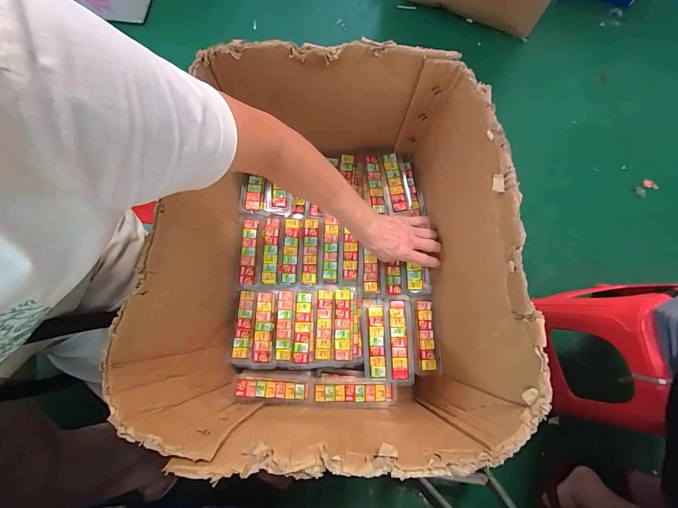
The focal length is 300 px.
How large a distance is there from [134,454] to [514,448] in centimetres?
70.7

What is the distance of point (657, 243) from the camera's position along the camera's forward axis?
1126mm

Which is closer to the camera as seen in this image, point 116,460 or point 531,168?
point 116,460

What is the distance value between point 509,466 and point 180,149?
1.18m

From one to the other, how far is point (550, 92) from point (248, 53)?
1.25 metres

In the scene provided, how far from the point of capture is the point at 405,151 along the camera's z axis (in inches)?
24.18

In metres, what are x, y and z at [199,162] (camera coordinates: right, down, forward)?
(-0.122, -0.080, 0.265)

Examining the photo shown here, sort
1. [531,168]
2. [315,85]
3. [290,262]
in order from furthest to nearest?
1. [531,168]
2. [290,262]
3. [315,85]

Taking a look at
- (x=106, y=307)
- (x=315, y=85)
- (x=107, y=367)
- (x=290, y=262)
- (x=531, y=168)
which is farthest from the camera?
(x=531, y=168)

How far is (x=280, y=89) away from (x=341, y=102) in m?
0.10

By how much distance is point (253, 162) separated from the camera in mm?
355

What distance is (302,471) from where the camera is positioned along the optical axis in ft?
1.03

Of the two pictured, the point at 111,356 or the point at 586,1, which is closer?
the point at 111,356

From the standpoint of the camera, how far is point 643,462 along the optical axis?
779 millimetres

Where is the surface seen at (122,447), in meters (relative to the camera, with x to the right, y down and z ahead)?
(-0.440, 0.393, 0.614)

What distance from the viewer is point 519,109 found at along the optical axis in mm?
1173

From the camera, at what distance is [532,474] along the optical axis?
874 millimetres

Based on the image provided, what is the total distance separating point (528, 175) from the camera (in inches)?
44.79

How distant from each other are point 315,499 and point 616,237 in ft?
4.66

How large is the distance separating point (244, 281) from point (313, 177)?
251 millimetres

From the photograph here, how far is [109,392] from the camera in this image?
31.2cm

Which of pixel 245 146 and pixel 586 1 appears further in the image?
pixel 586 1

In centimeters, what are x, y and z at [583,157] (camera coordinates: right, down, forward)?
(90.8, -35.6, 112.3)
